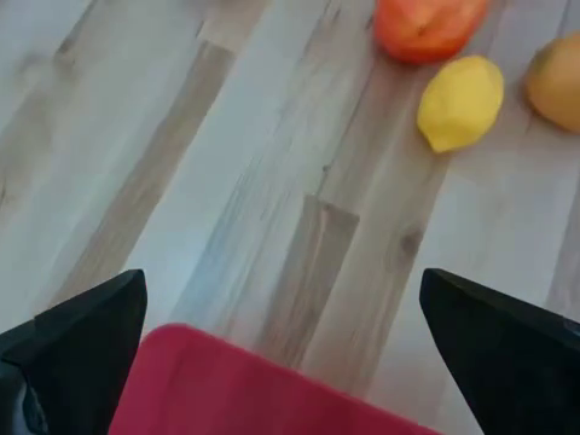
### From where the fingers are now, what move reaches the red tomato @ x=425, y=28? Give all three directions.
10.6 centimetres right, 8.8 centimetres up and 18.8 centimetres forward.

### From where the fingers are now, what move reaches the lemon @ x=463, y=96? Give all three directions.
12.7 centimetres right, 4.6 centimetres up and 16.5 centimetres forward.

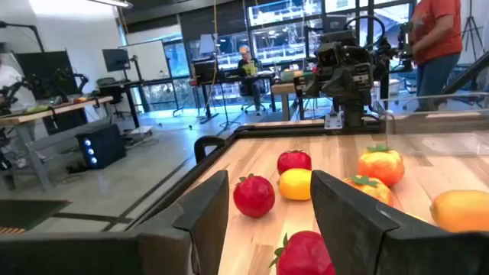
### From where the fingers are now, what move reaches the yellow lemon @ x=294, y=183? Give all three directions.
7.0 centimetres right, 15.9 centimetres down and 27.7 centimetres forward.

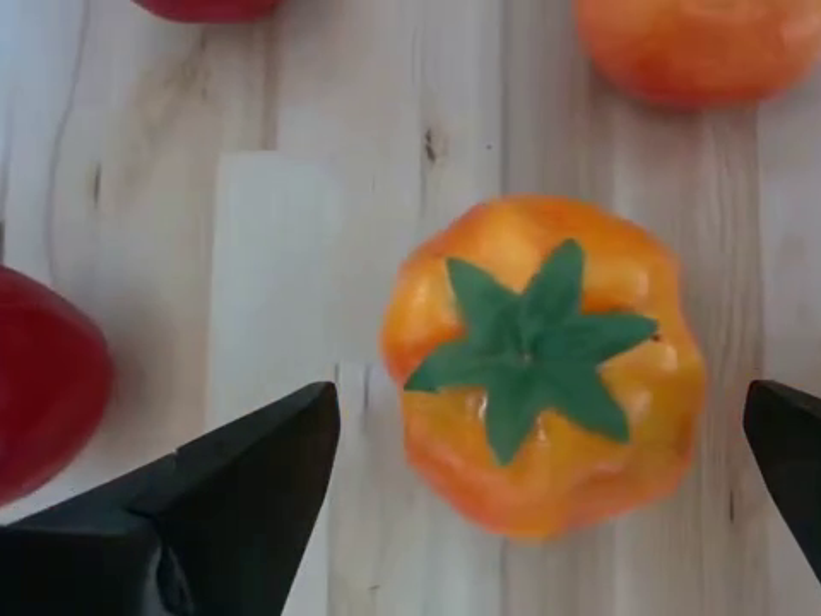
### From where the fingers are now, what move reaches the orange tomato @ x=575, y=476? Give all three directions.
0.6 centimetres right, 1.0 centimetres down and 0.7 centimetres back.

